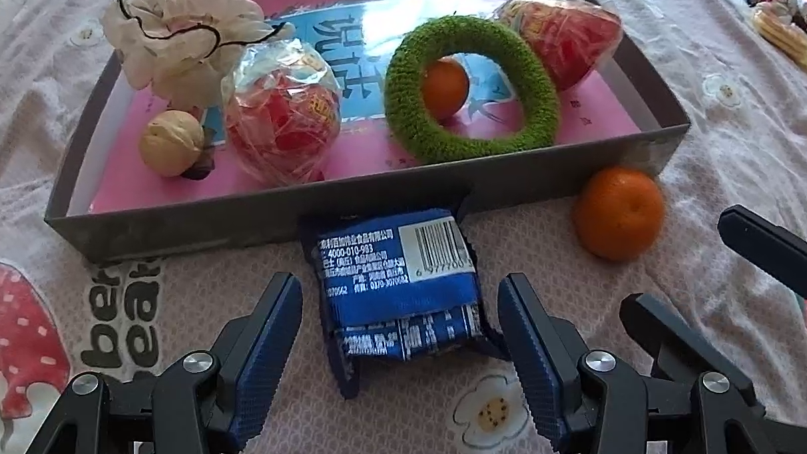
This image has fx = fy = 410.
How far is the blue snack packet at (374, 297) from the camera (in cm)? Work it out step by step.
Real span ≈ 5.4 cm
Endpoints: (320, 312), (476, 271)
Span in pixels = sqrt((476 - 320)^2 + (312 - 271)^2) = 161 px
Distance = focal length * real span / span in pixels = 410 * 5.4 / 161 = 13.8 cm
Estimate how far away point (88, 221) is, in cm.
13.3
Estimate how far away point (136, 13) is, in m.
0.179
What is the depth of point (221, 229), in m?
0.151
